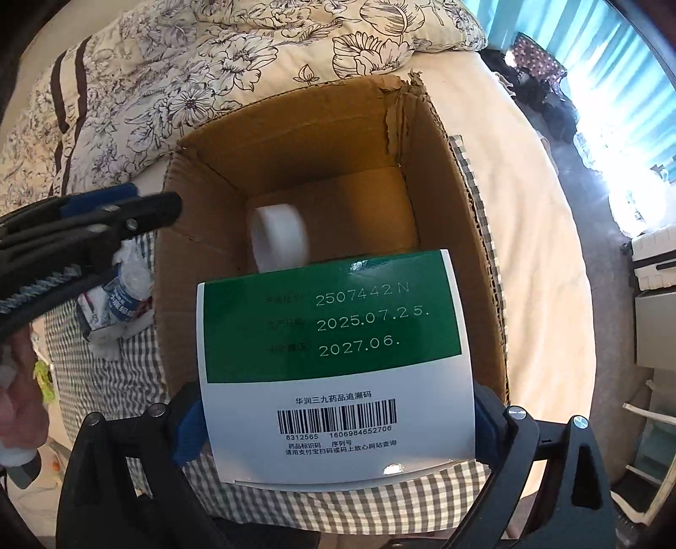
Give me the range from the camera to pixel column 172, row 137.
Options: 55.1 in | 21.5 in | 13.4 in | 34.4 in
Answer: 13.4 in
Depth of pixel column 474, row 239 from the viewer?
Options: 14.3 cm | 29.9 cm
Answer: 14.3 cm
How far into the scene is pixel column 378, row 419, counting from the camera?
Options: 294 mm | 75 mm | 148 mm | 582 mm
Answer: 75 mm
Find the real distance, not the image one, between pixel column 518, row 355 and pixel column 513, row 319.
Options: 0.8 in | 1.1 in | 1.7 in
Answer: 1.7 in
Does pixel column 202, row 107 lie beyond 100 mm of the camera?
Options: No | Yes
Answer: Yes
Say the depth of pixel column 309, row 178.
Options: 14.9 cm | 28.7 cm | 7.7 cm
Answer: 28.7 cm
